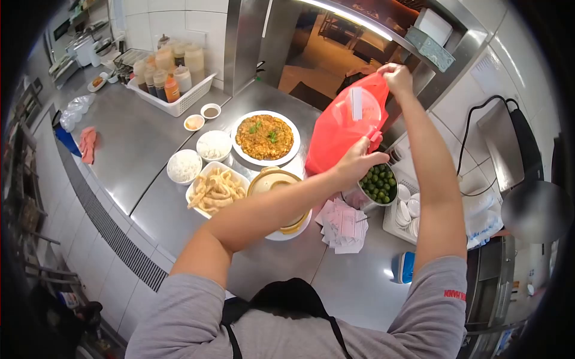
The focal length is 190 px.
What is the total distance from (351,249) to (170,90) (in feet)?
2.461

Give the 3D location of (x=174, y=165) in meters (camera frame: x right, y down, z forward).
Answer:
(-0.290, -0.034, 0.429)

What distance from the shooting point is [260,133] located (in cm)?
58.8

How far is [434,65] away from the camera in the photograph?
0.244 metres

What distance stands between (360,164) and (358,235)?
27.8 centimetres

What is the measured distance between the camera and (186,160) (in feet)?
1.456

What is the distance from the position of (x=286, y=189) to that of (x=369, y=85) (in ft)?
1.286

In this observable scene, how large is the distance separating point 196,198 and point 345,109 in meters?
0.428

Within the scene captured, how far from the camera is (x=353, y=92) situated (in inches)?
14.20

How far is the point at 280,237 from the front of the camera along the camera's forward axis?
43.4 centimetres

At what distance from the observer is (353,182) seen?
26.7 cm

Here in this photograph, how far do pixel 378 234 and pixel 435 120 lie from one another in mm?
420

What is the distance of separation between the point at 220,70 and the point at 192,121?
0.223m

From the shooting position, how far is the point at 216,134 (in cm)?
51.5

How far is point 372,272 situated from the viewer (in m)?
0.654

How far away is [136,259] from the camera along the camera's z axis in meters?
0.966

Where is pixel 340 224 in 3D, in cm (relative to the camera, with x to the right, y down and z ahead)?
(15.4, 12.2, 47.4)

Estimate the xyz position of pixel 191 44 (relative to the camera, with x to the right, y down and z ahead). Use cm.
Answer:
(-31.5, -46.4, 44.9)
